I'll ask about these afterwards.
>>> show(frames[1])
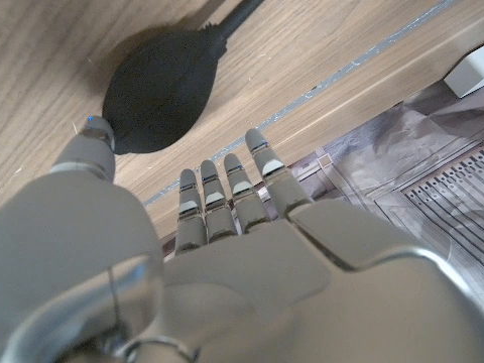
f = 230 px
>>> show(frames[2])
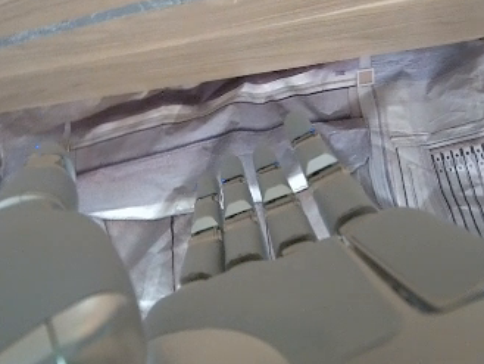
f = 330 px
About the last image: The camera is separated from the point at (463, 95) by 51.4 cm.
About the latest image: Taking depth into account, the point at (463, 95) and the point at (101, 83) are 58.1 cm apart.
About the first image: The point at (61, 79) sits 12.0 cm from the camera.
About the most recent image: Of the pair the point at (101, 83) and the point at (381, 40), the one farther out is the point at (101, 83).
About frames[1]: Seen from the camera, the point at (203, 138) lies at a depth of 25.8 cm.
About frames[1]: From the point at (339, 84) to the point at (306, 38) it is 12.3 cm.
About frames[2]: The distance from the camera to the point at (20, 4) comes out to 31.8 cm.
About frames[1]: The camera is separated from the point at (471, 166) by 43.9 cm.
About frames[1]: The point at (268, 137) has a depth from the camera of 34.8 cm.
